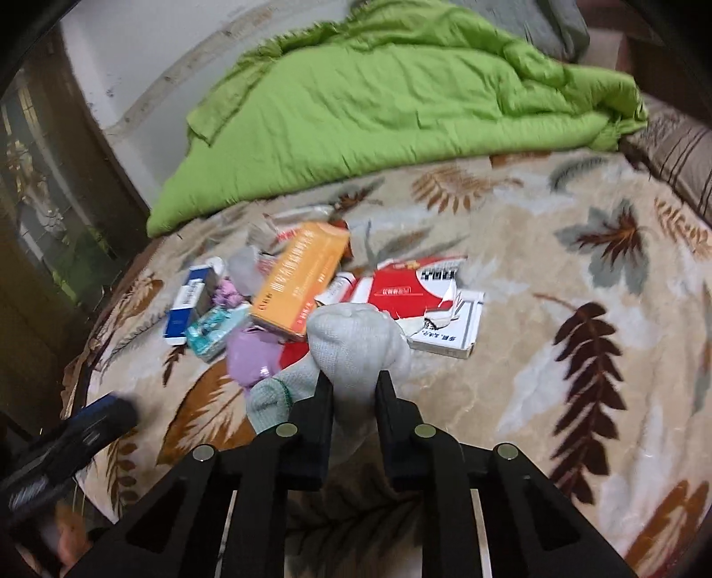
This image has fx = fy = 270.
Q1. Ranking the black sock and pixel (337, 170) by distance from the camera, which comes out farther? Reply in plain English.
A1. I don't see any black sock in this image.

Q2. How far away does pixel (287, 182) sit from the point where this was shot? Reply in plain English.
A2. From the viewpoint of this photo, pixel (287, 182) is 18.4 inches away.

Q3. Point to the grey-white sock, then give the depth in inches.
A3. (356, 347), 4.4 inches

